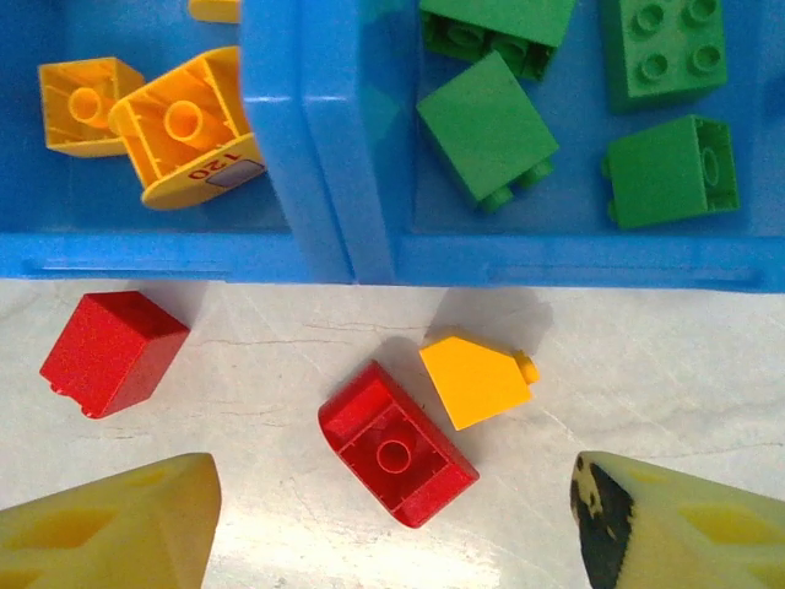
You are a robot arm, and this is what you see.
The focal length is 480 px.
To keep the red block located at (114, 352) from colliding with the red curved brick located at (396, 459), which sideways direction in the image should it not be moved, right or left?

right

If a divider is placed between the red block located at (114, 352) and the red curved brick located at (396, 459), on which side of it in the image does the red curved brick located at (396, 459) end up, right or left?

right

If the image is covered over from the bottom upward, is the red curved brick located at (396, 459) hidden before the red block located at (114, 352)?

yes

